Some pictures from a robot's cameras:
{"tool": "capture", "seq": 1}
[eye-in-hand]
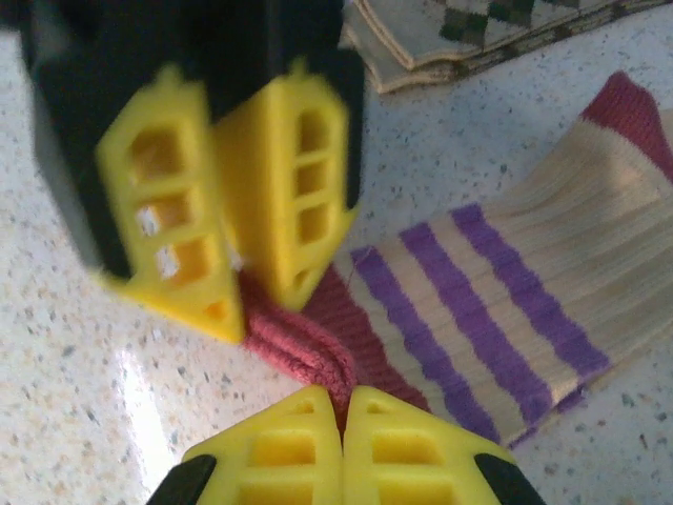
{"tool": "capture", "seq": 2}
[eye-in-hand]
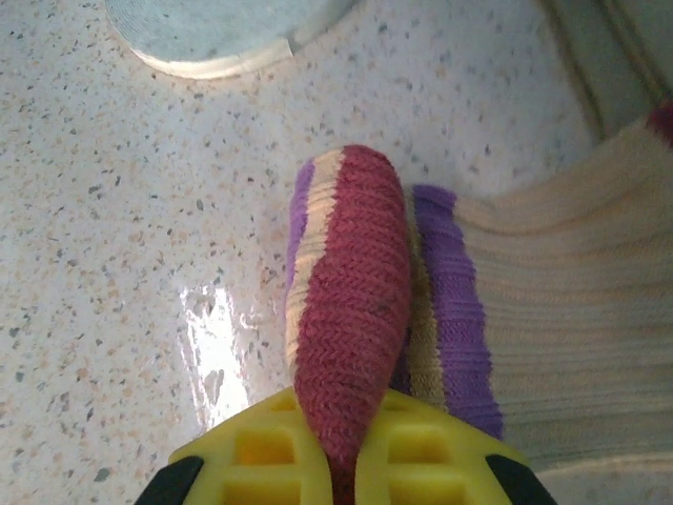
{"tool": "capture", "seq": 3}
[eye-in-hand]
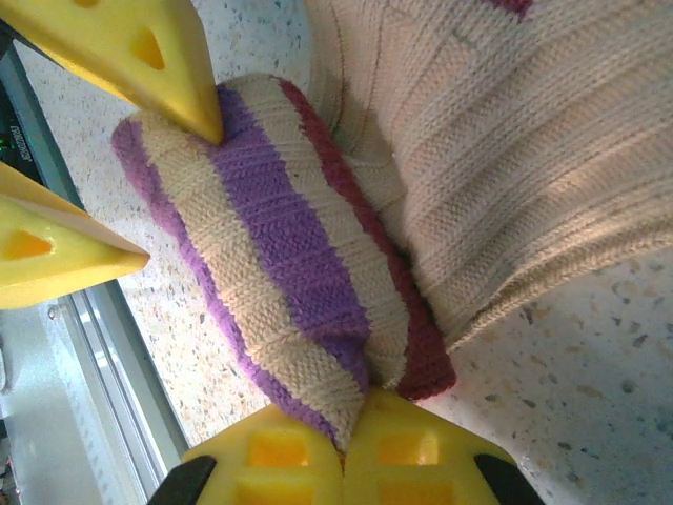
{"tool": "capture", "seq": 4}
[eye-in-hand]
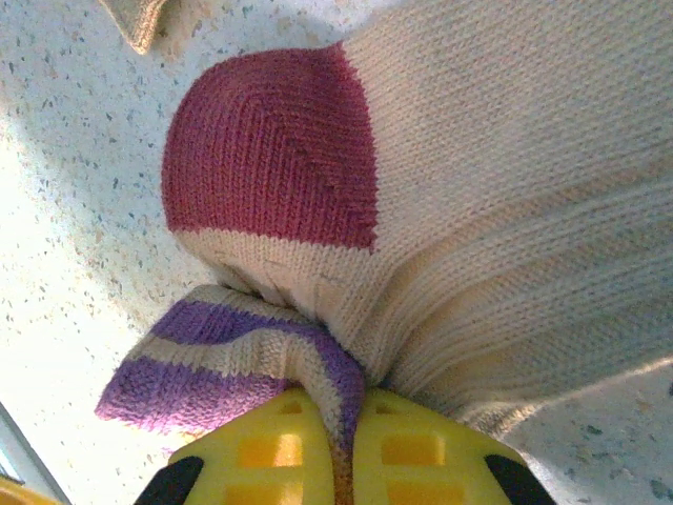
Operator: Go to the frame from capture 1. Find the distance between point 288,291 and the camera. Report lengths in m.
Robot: 0.107
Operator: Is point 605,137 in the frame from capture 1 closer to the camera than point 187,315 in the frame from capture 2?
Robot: no
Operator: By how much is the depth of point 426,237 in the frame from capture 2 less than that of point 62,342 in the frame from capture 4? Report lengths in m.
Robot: 0.083
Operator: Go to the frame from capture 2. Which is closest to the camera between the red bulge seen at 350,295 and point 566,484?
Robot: red bulge seen at 350,295
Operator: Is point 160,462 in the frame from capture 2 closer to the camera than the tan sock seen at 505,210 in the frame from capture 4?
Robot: no
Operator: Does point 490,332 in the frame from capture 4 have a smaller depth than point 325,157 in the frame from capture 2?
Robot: yes
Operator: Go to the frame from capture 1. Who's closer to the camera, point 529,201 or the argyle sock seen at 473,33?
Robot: point 529,201
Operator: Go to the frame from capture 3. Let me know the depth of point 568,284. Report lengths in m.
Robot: 0.080
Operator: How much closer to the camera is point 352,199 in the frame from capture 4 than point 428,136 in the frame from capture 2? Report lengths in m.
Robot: 0.056
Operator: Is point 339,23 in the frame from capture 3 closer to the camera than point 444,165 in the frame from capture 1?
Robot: yes
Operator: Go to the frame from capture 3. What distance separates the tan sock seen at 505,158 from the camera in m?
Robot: 0.073
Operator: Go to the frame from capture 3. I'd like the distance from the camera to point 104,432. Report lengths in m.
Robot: 0.289
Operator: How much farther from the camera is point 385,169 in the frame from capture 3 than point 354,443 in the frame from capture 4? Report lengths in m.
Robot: 0.022
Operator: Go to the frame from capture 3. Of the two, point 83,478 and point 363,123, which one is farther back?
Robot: point 83,478
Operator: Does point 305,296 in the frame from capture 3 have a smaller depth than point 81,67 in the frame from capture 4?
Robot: yes
